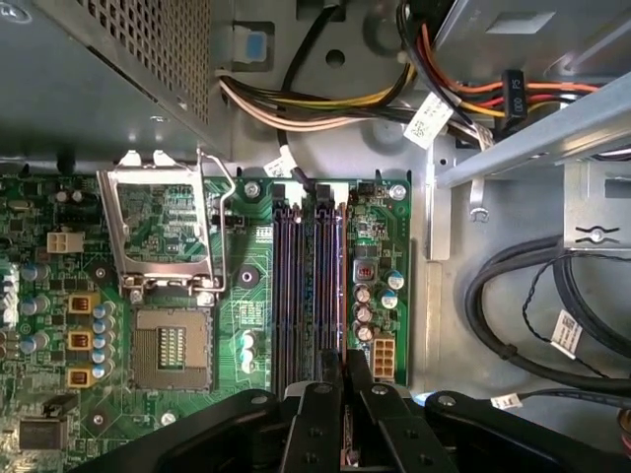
| the ram seen at (342, 297) z-depth | 18 cm |
| farther from viewpoint the spot at (254, 143) vs the spot at (147, 58) | The spot at (254, 143) |
| depth of the processor socket seen at (170, 345) | 20 cm |
| the spot at (114, 436) camera range | 20 cm |
